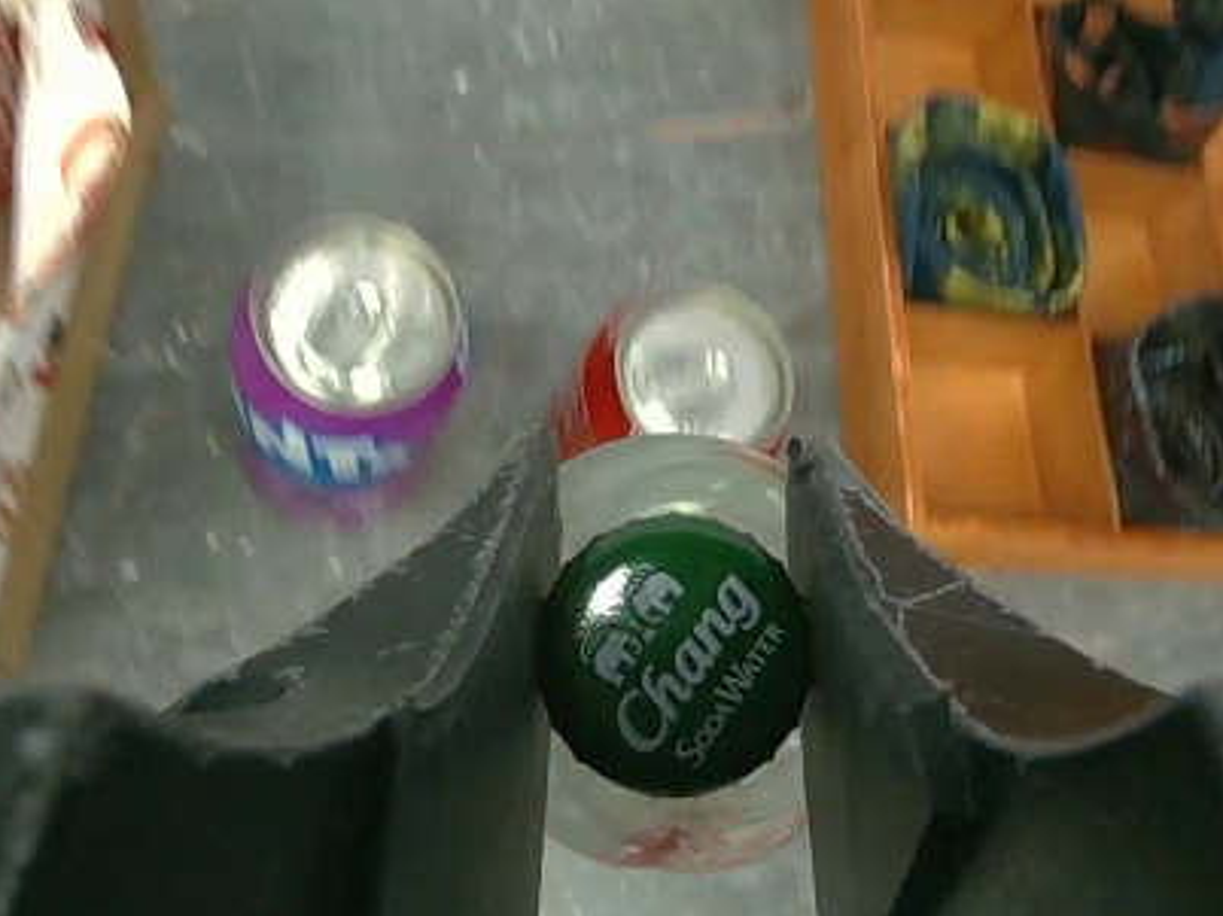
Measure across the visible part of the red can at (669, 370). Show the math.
True size ≈ 6.2 cm
Endpoints: (581, 373), (790, 366)
Apparent size = √((790 − 581)² + (373 − 366)²) = 209 px
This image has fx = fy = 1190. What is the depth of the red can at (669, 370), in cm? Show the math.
Depth = focal length × true size ÷ apparent size = 1190 × 6.2 ÷ 209 = 35.3 cm
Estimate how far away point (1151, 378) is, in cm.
47.5
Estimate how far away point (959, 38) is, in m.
0.570
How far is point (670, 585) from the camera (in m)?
0.097
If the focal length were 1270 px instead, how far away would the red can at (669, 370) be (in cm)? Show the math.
Depth = focal length × true size ÷ apparent size = 1270 × 6.2 ÷ 209 = 37.7 cm
